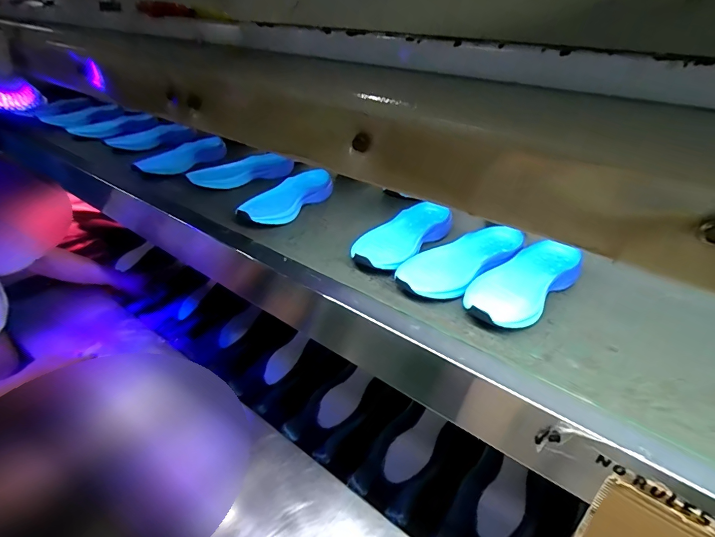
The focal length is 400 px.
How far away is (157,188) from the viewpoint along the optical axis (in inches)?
37.37

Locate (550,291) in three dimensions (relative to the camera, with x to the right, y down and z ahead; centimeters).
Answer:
(27.8, 3.2, 57.1)

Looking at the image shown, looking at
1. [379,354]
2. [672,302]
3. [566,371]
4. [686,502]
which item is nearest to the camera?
[686,502]

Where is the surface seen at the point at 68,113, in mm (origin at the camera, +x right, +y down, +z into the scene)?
(-986, -526, 1356)

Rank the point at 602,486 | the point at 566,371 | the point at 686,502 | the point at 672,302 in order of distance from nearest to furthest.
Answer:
1. the point at 686,502
2. the point at 602,486
3. the point at 566,371
4. the point at 672,302

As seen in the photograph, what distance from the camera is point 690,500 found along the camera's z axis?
35.1 centimetres

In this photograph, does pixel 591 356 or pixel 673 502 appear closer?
pixel 673 502

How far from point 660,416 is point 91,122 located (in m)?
1.638

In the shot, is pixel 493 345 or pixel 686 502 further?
pixel 493 345

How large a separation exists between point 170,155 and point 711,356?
1153mm

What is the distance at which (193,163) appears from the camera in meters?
0.996

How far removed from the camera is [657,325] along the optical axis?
1.831 feet

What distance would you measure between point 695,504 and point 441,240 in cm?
47.3

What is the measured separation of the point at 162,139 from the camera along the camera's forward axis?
113.0 cm

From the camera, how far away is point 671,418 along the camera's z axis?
407 millimetres

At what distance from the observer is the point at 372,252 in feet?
2.035

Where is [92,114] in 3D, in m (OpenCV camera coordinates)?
(-0.896, -0.519, 1.343)

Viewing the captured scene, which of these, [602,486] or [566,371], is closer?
[602,486]

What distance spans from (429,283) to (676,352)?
0.324m

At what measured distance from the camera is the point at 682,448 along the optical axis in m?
0.377

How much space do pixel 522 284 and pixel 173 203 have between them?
77.9 cm

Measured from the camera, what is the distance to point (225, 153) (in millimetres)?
1048

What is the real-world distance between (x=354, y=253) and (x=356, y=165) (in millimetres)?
316
